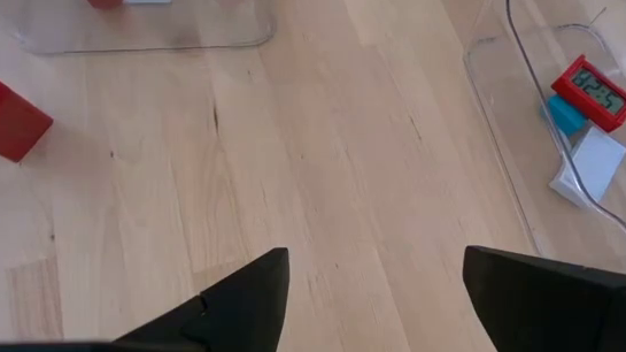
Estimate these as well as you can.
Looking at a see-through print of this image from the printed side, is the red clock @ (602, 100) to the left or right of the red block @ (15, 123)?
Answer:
Right.
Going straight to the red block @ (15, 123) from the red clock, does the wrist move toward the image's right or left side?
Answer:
Left.
